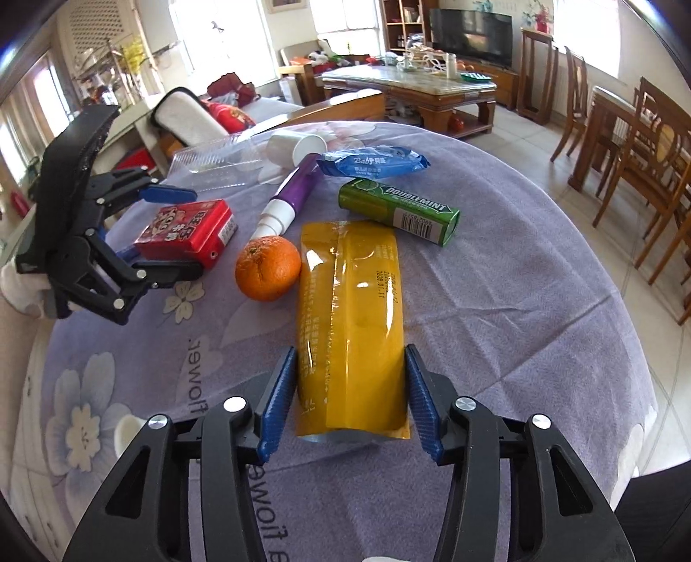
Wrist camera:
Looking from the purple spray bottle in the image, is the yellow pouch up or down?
down
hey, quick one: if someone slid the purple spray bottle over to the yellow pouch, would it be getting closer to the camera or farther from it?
closer
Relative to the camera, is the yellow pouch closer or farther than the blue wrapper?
closer
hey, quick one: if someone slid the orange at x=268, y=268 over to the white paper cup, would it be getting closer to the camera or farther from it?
farther
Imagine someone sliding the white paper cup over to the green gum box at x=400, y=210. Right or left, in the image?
right
